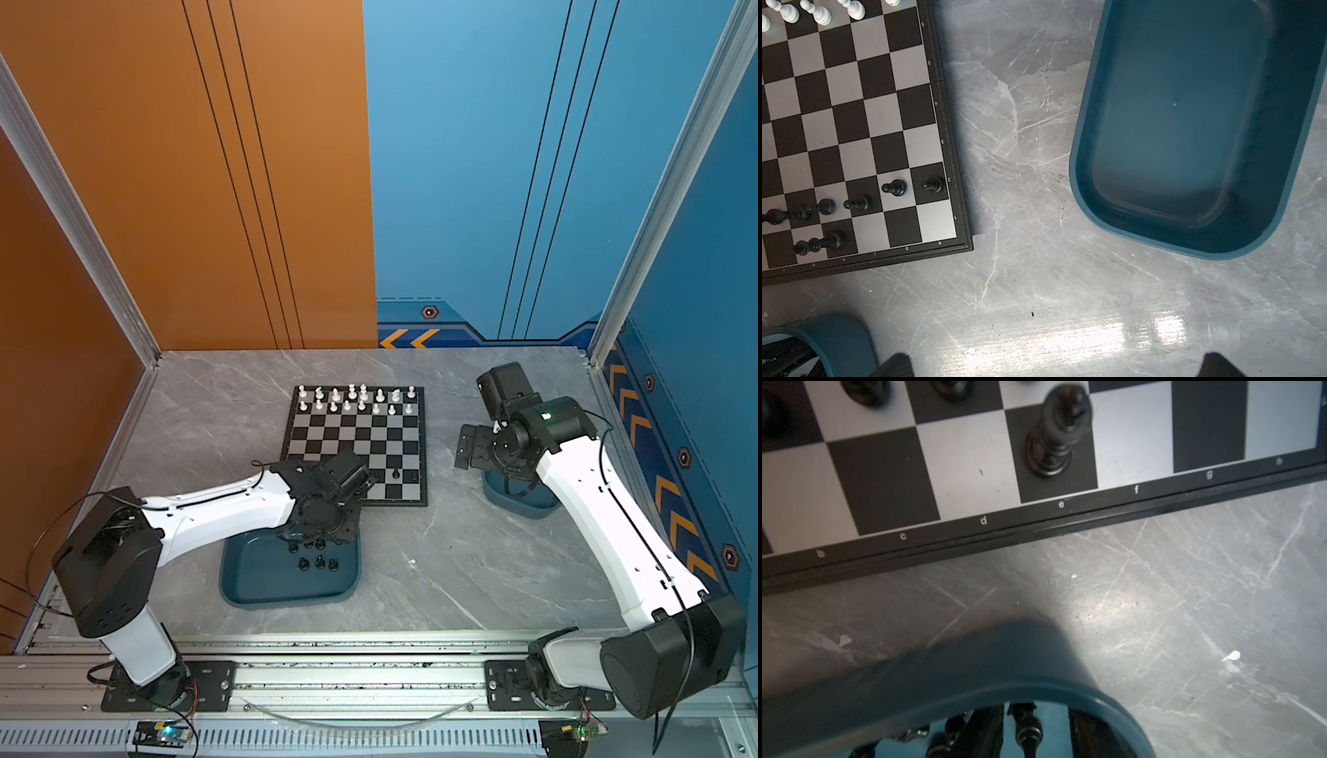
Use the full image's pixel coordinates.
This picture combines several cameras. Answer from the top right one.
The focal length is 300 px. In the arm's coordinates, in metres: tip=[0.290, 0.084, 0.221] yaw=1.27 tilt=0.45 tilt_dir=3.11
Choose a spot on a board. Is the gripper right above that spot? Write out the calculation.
Board: pixel (803, 127)
Where the gripper would land: (1079, 245)
Offset right in the picture ≈ -0.283 m
Offset up in the picture ≈ 0.115 m
Picture right, in the arm's axes = (cos(yaw), sin(yaw)) = (cos(1.27), sin(1.27)) = (0.296, 0.955)
Picture up, in the arm's axes = (-sin(yaw), cos(yaw)) = (-0.955, 0.296)
Move = offset right × picture right + offset up × picture up = -0.283 × (0.296, 0.955) + 0.115 × (-0.955, 0.296) = (-0.194, -0.236) m
New position = tip + move = (0.290, 0.084) + (-0.194, -0.236) = (0.096, -0.152) m
Distance to move = √((-0.194)² + (-0.236)²) = 0.306 m
Lined up (within 0.02 m)? 0.306 ≥ 0.02, so no
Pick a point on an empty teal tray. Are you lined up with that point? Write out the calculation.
Empty teal tray: pixel (1190, 104)
Where the gripper would land: (1079, 245)
Offset right in the picture ≈ 0.107 m
Offset up in the picture ≈ 0.130 m
Picture right, in the arm's axes = (cos(yaw), sin(yaw)) = (cos(1.27), sin(1.27)) = (0.296, 0.955)
Picture up, in the arm's axes = (-sin(yaw), cos(yaw)) = (-0.955, 0.296)
Move = offset right × picture right + offset up × picture up = 0.107 × (0.296, 0.955) + 0.130 × (-0.955, 0.296) = (-0.092, 0.141) m
New position = tip + move = (0.290, 0.084) + (-0.092, 0.141) = (0.198, 0.225) m
Distance to move = √((-0.092)² + 0.141²) = 0.168 m
Lined up (within 0.02 m)? 0.168 ≥ 0.02, so no
